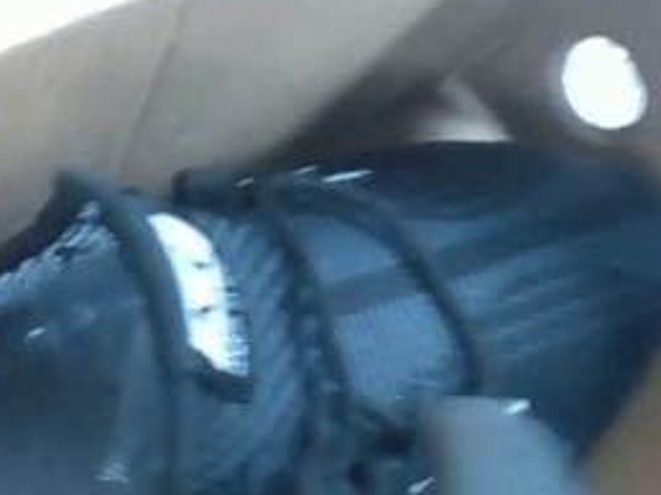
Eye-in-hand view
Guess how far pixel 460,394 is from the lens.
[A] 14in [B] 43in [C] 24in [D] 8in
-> [A] 14in
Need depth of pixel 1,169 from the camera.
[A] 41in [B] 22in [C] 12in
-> [C] 12in
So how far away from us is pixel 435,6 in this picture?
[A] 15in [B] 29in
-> [A] 15in
